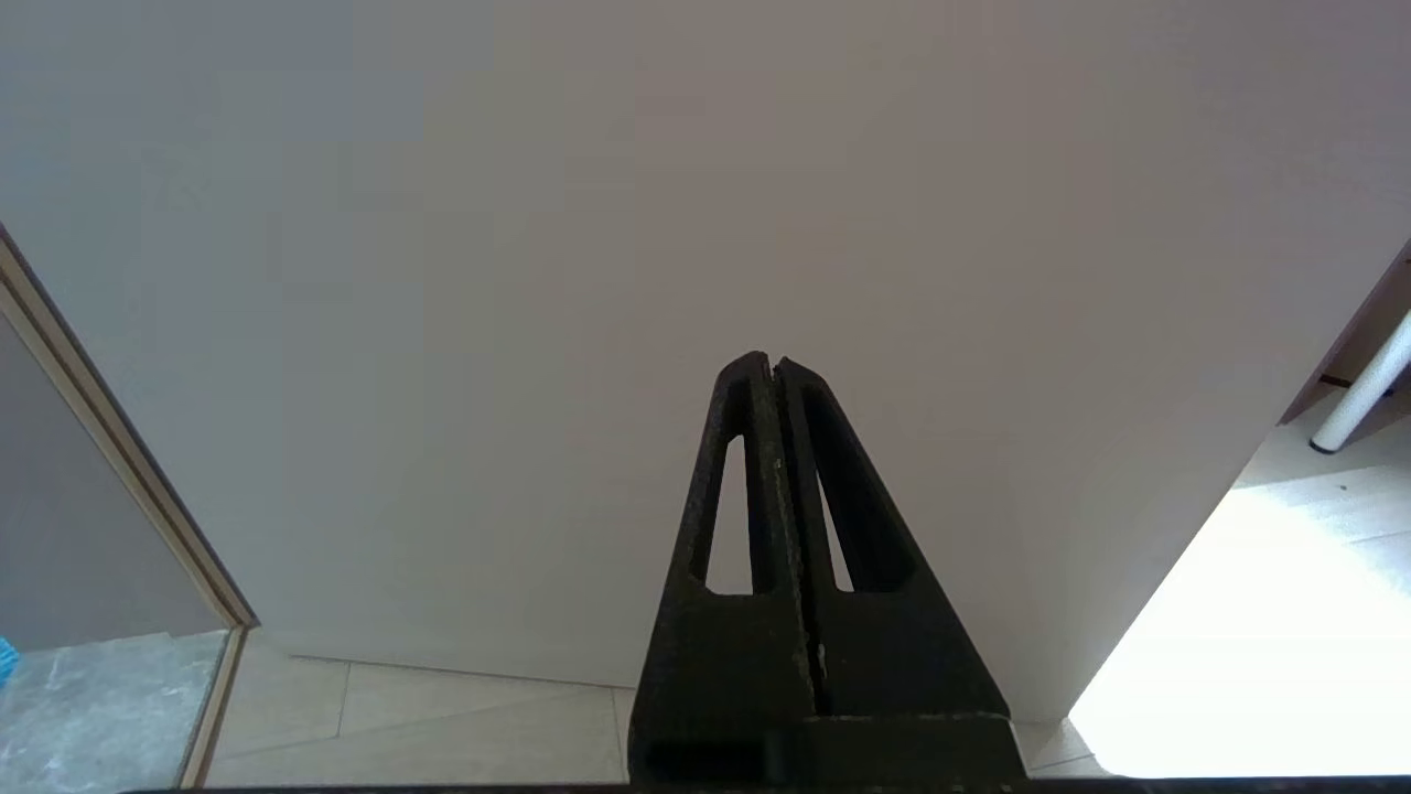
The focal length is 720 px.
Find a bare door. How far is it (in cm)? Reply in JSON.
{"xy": [706, 222], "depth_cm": 45.8}
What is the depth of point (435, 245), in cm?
48.8
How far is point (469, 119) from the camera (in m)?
0.43
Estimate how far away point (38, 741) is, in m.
0.82
